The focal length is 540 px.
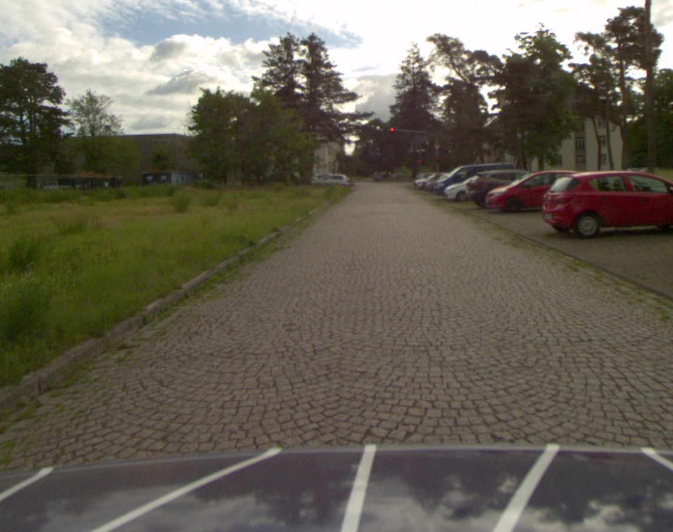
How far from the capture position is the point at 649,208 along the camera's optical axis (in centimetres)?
1133

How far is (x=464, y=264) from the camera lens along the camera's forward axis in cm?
953

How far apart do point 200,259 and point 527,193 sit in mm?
13105

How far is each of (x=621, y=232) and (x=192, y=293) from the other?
29.8ft

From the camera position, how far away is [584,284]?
26.4 ft

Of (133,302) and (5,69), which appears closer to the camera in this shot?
(133,302)

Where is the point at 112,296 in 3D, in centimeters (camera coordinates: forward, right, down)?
(705, -273, 33)

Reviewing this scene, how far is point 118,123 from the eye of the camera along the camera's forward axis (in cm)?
7770

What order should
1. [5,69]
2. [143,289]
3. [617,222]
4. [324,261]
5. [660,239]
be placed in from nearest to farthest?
1. [143,289]
2. [324,261]
3. [617,222]
4. [660,239]
5. [5,69]

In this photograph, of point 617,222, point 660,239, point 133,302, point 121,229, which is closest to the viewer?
point 133,302

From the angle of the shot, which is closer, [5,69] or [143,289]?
[143,289]

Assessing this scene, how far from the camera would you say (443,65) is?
6505 cm

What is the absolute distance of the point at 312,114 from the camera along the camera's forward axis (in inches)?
2873

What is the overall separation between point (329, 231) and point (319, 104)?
56.2 meters

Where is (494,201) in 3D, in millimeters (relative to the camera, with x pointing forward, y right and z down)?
(19260, 5843, -2341)

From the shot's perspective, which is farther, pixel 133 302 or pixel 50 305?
pixel 133 302

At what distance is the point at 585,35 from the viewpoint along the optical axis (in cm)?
7056

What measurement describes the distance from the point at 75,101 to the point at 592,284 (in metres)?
85.9

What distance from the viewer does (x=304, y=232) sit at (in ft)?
52.2

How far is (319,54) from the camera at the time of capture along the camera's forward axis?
69015 mm

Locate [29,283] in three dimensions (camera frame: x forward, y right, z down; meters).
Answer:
(7.78, -4.13, 0.19)

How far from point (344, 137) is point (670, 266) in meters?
70.0

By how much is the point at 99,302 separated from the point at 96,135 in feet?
267
